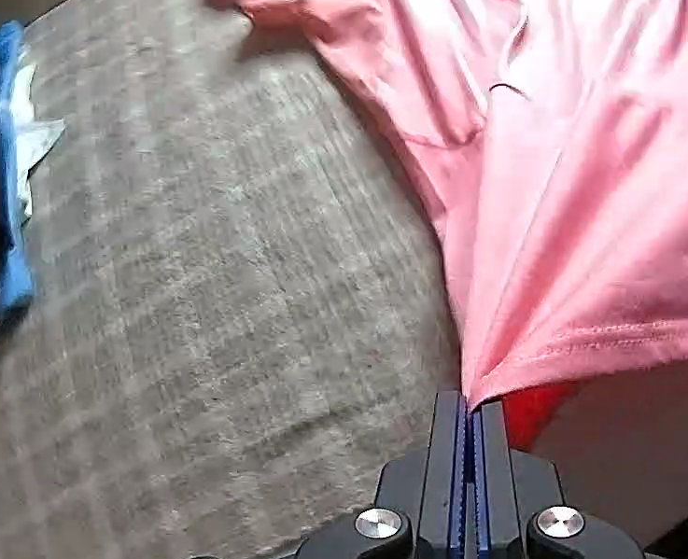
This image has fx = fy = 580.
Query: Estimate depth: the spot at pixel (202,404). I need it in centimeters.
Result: 28.5 centimeters
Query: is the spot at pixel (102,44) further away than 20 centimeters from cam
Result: yes
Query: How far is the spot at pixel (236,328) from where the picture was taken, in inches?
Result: 11.7 inches
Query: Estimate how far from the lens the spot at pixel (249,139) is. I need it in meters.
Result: 0.348 meters
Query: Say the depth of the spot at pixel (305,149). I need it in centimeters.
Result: 33.4 centimeters
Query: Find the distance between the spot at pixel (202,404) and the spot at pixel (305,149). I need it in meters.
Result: 0.156 meters
